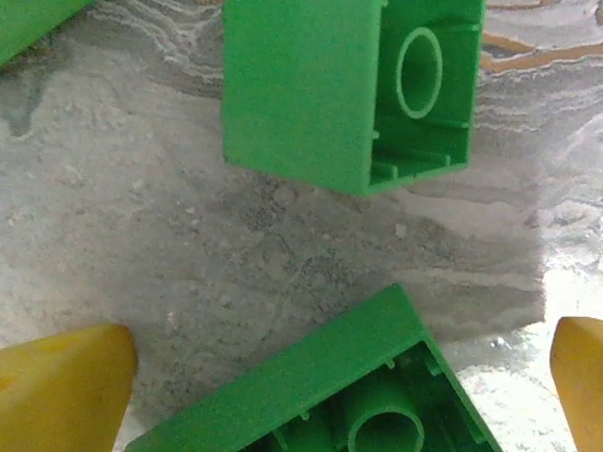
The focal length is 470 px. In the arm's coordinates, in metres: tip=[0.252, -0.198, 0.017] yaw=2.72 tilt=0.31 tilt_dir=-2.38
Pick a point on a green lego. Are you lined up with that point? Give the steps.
Green lego: at (354, 31)
Where the gripper would land: (339, 345)
Offset right in the image ≈ 0.000 m
Offset up in the image ≈ 0.057 m
Image right, in the arm's axes = (cos(yaw), sin(yaw)) = (cos(2.72), sin(2.72)) = (-0.912, 0.409)
Image up, in the arm's axes = (-sin(yaw), cos(yaw)) = (-0.409, -0.912)
Move = offset right × image right + offset up × image up = 0.000 × (-0.912, 0.409) + 0.057 × (-0.409, -0.912) = (-0.023, -0.052) m
Goal = tip + move = (0.252, -0.198) + (-0.023, -0.052) = (0.229, -0.250) m
Length of the move = √((-0.023)² + (-0.052)²) = 0.057 m
Lined up (within 0.02 m)? 0.057 ≥ 0.02, so no
